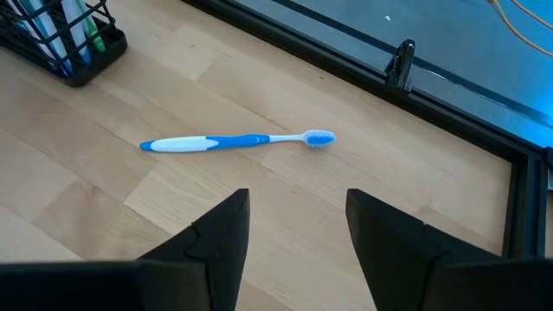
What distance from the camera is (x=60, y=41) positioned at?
0.810 ft

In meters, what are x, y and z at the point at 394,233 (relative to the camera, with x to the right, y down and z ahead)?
(0.031, 0.021, 0.072)

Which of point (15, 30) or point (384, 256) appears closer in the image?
point (384, 256)

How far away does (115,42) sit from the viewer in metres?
0.288

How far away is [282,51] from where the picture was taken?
1.104 ft

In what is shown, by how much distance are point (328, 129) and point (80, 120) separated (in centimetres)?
24.2

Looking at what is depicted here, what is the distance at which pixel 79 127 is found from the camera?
259mm

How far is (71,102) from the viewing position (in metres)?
0.270

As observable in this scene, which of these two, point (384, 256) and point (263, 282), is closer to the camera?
point (384, 256)

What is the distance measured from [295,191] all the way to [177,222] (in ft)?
0.342

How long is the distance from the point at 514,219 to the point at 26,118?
0.464 m

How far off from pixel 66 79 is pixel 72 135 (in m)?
0.058

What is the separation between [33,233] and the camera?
0.213m

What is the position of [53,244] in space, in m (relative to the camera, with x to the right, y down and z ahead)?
(-0.169, 0.070, 0.211)

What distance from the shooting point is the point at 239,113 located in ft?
0.943

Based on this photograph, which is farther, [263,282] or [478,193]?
[478,193]

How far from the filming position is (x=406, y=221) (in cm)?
7.6
